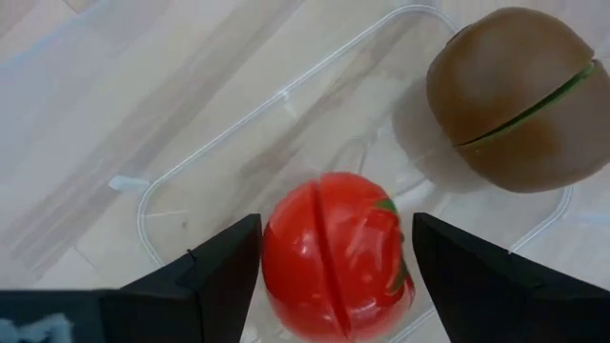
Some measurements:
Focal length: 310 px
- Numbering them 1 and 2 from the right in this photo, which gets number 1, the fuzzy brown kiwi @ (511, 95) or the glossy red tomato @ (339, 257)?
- The fuzzy brown kiwi
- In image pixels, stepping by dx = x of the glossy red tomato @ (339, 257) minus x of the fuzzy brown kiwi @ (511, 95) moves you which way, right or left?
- Left
